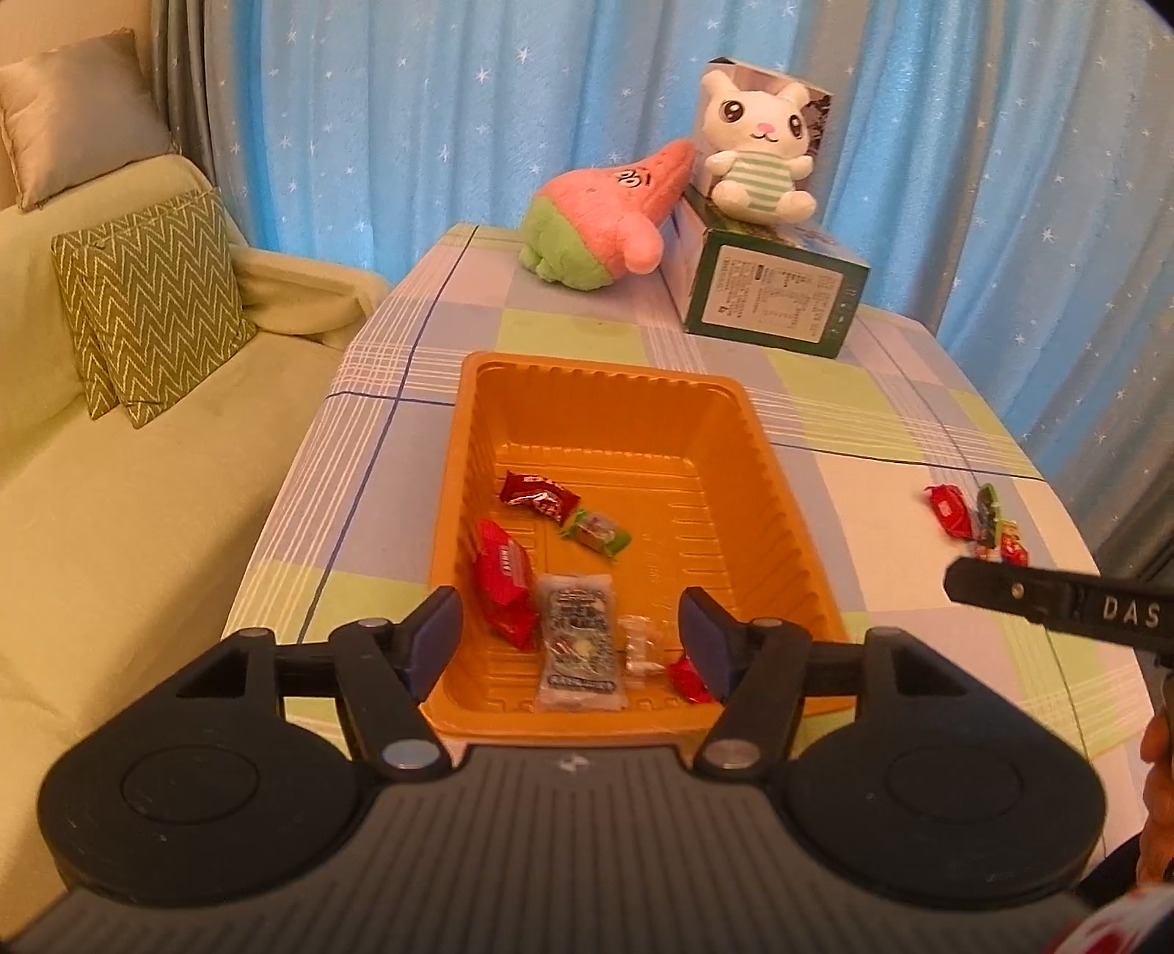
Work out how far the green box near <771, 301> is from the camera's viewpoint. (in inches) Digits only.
22.2
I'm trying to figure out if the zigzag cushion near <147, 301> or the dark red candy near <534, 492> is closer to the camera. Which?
dark red candy
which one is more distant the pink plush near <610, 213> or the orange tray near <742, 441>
pink plush
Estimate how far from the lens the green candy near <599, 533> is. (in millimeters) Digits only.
350
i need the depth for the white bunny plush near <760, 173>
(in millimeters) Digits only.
499
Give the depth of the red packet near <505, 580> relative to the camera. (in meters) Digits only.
0.269
